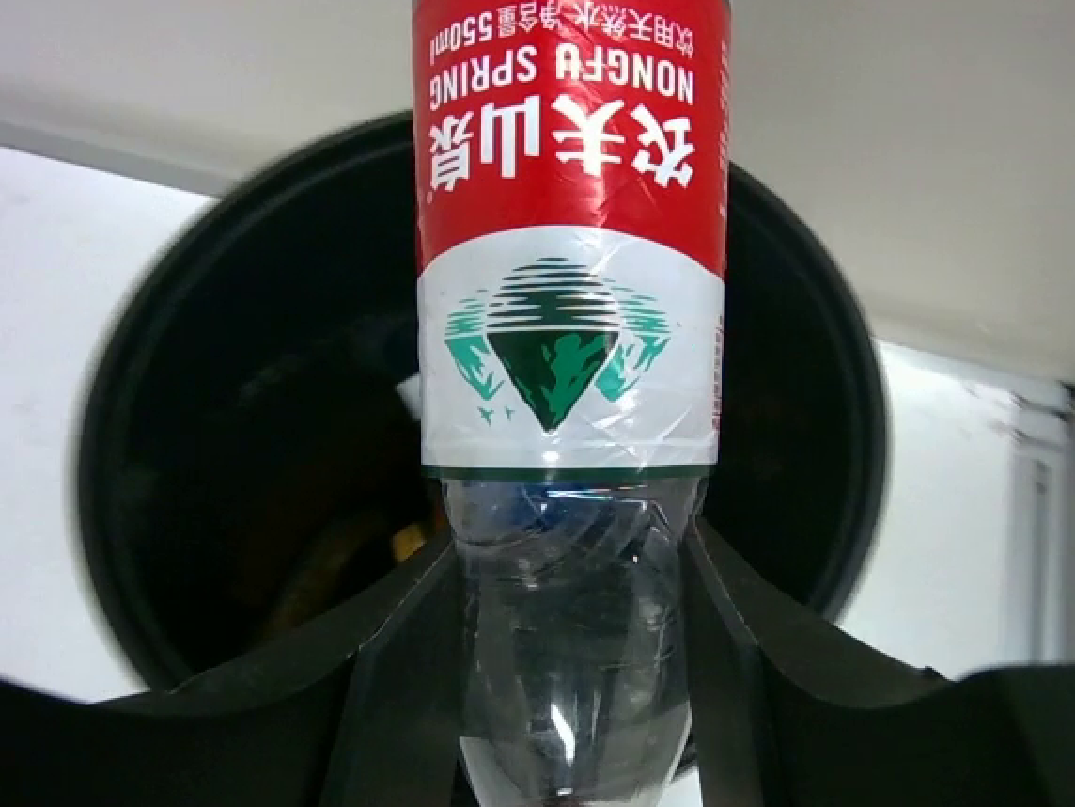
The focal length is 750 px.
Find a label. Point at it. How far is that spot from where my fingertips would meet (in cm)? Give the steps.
Where the fingertips would meet: pixel (578, 536), depth ≈ 14.9 cm
Label: pixel (570, 113), depth ≈ 11.7 cm
Ahead = object depth - fingertip depth = 11.7 - 14.9 = -3.2 cm
Right of the fingertips ≈ 0.0 cm
Down from the fingertips ≈ -7.1 cm
Total distance = sqrt(ahead^2 + right^2 + down^2) = sqrt((-3.2)^2 + 0.0^2 + (-7.1)^2) = 7.8 cm
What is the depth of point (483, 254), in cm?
12.1
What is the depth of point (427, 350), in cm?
13.0
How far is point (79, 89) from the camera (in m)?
0.591
